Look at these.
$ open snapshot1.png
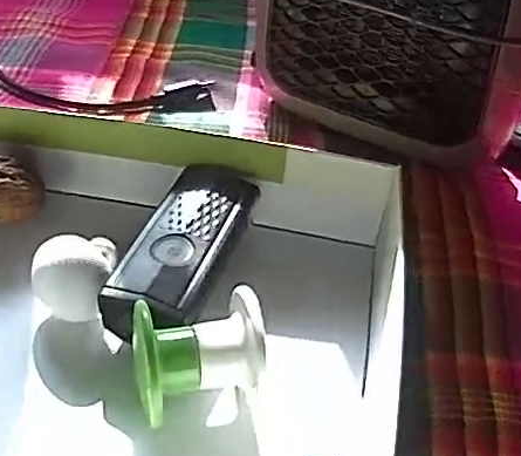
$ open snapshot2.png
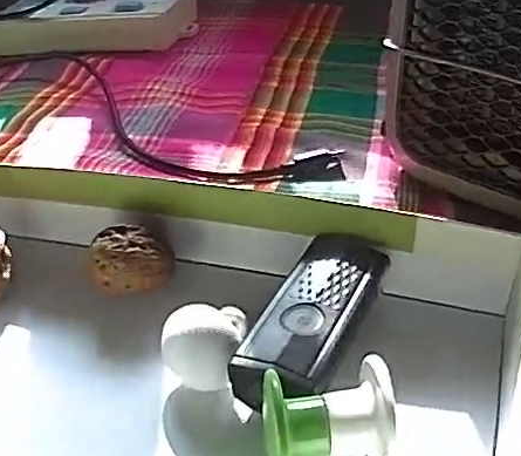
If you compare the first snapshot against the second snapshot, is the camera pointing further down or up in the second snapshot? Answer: Up
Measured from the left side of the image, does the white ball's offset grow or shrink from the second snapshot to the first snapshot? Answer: Shrink
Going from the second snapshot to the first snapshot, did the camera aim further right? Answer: Yes
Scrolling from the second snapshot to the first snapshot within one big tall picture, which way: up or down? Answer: Down
